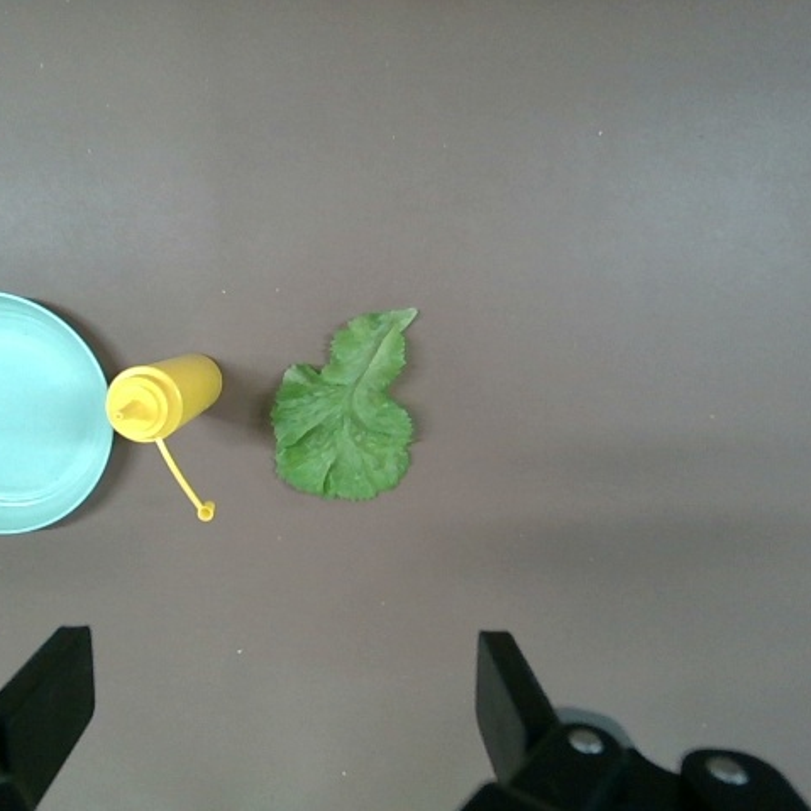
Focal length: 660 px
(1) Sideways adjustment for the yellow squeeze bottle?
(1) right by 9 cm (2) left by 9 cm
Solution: (2) left by 9 cm
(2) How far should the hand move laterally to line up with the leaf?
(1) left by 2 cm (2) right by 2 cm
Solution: (2) right by 2 cm
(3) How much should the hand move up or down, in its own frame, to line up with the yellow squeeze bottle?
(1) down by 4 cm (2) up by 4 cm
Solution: (2) up by 4 cm
